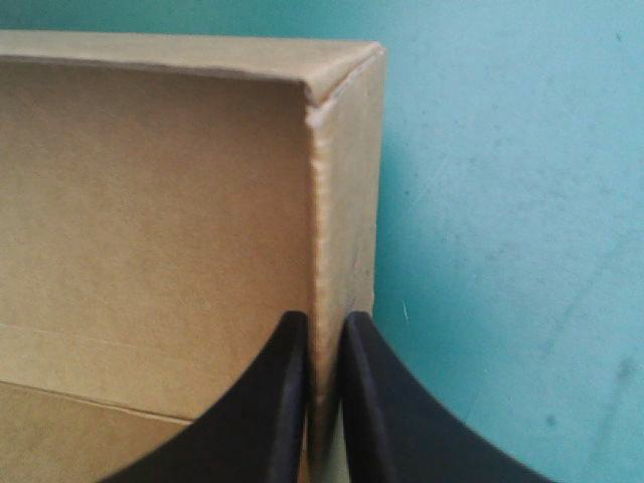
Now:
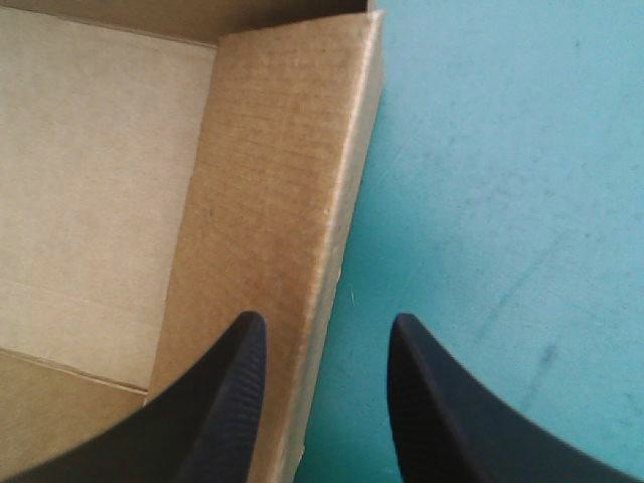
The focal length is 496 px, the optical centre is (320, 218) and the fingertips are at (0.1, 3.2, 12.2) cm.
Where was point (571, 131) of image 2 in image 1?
[622, 125]
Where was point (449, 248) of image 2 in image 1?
[504, 256]
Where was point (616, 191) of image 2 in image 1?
out of view
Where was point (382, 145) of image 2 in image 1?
[425, 153]
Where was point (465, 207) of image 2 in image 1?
[517, 212]
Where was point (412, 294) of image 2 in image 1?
[468, 307]
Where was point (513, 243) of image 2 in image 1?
[573, 247]
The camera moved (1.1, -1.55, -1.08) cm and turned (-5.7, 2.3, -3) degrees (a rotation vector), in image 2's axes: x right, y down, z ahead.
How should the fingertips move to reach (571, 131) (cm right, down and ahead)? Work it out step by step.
In image 1: (622, 125)
Lens distortion: small
With the camera's turn undone = (622, 125) rotated by (5.7, -2.3, 3) degrees = (607, 91)
Shift in y = 91 − 131 = -40 px
Pixels from centre = 91 − 218 = -127 px
Depth = (focal length × move down − pixels from centre × move ahead) ÷ shift = (496 × (-1.55) − (-127) × (-1.08)) ÷ (-40) = (-768.8 − 137.16) ÷ (-40) = -905.96 ÷ (-40) = 22.6 cm
Right of the camera ≈ 11.3 cm
Down from the camera ≈ -3.9 cm
From the fingertips = (right, down, depth) − fingertips = (11.3, -3.9, 22.6) − (0.1, 3.2, 12.2) = (11.2, -7.1, 10.4) cm
Between the fingers? no
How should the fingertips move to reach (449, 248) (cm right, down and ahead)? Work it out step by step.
In image 1: (504, 256)
Lens distortion: small
With the camera's turn undone = (504, 256) rotated by (5.7, -2.3, 3) degrees = (480, 215)
Shift in y = 215 − 248 = -33 px
Pixels from centre = 215 − 218 = -3 px
Depth = (focal length × move down − pixels from centre × move ahead) ÷ shift = (496 × (-1.55) − (-3) × (-1.08)) ÷ (-33) = (-768.8 − 3.24) ÷ (-33) = -772.04 ÷ (-33) = 23.4 cm
Right of the camera = (x − centre x) × depth ÷ focal length = (449 − 320) × 23.4 ÷ 496 = 6.1 cm
Down from the camera = (y − centre y) × depth ÷ focal length = (248 − 218) × 23.4 ÷ 496 = 1.4 cm
From the fingertips = (right, down, depth) − fingertips = (6.1, 1.4, 23.4) − (0.1, 3.2, 12.2) = (6.0, -1.8, 11.2) cm
Between the fingers? no
